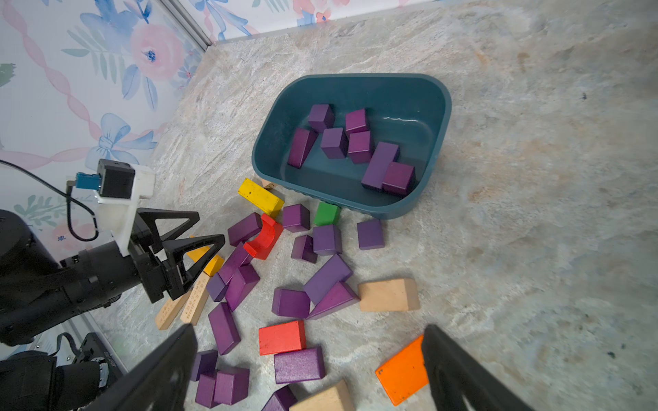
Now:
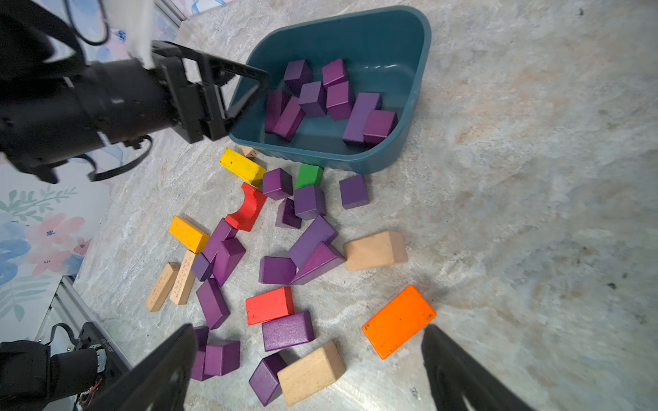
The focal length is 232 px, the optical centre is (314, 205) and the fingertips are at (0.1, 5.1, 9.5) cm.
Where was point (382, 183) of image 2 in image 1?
[397, 229]
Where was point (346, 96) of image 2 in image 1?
[367, 145]
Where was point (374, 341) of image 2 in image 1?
[386, 386]
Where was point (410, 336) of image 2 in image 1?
[422, 385]
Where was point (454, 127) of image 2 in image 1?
[468, 185]
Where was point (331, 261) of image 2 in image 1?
[347, 302]
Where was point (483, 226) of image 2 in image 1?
[492, 283]
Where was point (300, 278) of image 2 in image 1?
[315, 315]
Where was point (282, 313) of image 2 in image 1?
[295, 347]
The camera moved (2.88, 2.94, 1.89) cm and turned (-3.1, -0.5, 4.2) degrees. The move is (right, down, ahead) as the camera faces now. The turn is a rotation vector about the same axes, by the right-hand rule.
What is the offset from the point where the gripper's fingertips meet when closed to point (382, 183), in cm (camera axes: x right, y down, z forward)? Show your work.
Same point in image 1: (397, 229)
Lens distortion: small, but non-square pixels can throw off triangulation
Depth by eye ~ 27.6 cm
Right of the camera ~ 8.1 cm
Down from the camera ~ -2.4 cm
From the fingertips = (right, down, depth) - fingertips = (8.1, -2.4, 27.6) - (0.1, 5.1, 9.5) = (8.0, -7.5, 18.1) cm
If I closed now, would that point be between the fingertips? no
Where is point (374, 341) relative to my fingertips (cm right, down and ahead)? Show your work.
Same point in image 1: (386, 386)
Lens distortion: small
With the camera's turn undone = (386, 386) rotated by (3.1, 0.5, -4.2) degrees = (398, 362)
Shift in x = 398 - 374 = 24 px
Pixels from centre = 398 - 314 = 84 px
Depth = (focal length * move right - pixels from centre * move ahead) / shift = (232 * 2.88 - 84 * 1.89) / 24 = (668.16 - 158.76) / 24 = 509.4 / 24 = 21.2 cm
Right of the camera ~ 5.5 cm
Down from the camera ~ 11.7 cm
From the fingertips = (right, down, depth) - fingertips = (5.5, 11.7, 21.2) - (0.1, 5.1, 9.5) = (5.4, 6.6, 11.7) cm
If I closed now, would that point be between the fingertips? no
